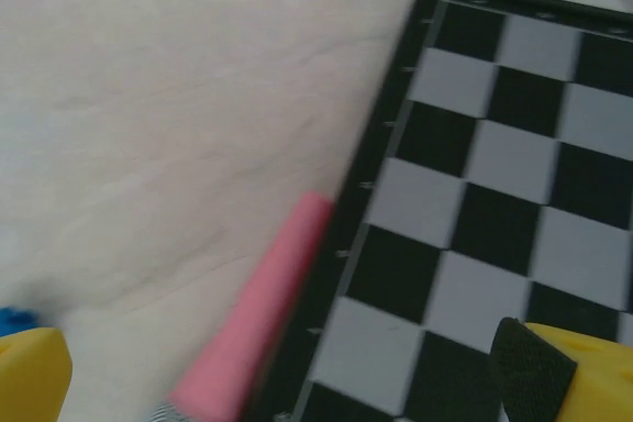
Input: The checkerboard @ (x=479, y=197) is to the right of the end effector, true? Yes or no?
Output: yes
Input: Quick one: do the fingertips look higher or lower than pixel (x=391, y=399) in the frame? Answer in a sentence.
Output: The fingertips are higher in the frame.
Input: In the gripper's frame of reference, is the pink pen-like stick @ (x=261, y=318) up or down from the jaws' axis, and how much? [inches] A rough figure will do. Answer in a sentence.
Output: The up/down move of the end effector in its own frame that lines it up with the pink pen-like stick @ (x=261, y=318) is 3 inches down.
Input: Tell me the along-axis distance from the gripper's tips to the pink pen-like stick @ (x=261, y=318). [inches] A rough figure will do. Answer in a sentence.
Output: The axial distance from the jaws to the pink pen-like stick @ (x=261, y=318) is 4 inches.
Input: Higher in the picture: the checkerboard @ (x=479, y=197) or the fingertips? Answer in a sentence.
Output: The checkerboard @ (x=479, y=197) is higher in the picture.
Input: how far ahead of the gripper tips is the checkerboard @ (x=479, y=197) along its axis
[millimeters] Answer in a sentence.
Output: Only counting the approach direction, the checkerboard @ (x=479, y=197) is forward of the fingertip plane by 128 millimeters.
